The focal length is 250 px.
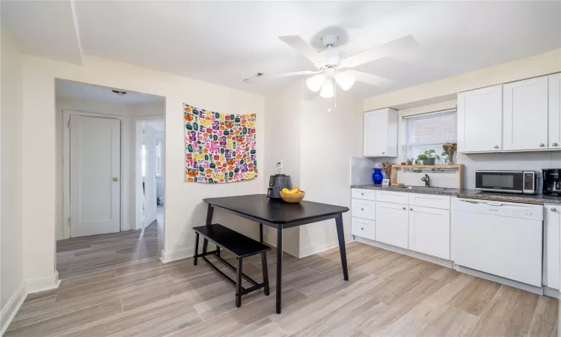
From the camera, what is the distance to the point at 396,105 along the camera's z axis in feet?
11.9

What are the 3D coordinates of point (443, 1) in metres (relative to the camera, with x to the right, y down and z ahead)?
(1.09, -1.12, 1.69)

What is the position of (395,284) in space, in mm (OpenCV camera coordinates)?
(1121, 1135, 2459)

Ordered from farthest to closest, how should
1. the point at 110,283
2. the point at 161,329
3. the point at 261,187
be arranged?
the point at 261,187 > the point at 110,283 > the point at 161,329

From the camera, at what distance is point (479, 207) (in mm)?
2576

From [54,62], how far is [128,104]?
2088 mm

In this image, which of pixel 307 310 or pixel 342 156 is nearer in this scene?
pixel 307 310

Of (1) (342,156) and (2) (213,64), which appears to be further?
(1) (342,156)

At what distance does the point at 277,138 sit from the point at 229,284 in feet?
6.45

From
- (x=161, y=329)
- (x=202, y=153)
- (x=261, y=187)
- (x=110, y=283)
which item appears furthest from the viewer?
(x=261, y=187)

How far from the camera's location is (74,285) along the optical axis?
7.81 feet

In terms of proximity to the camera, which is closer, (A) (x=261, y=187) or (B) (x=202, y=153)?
(B) (x=202, y=153)

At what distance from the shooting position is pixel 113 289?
2.32 metres

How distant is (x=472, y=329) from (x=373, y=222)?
5.93 feet

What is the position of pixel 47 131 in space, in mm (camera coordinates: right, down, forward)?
(-2139, -340, 2312)

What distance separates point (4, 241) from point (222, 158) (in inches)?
82.8

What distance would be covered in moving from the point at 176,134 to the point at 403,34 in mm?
2569

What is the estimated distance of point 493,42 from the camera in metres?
2.23

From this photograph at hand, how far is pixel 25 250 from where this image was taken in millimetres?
2232

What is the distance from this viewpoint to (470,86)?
9.52 feet

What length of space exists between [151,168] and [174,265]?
2620 mm

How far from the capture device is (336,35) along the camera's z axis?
81.5 inches

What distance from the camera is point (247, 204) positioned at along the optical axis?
2678 mm
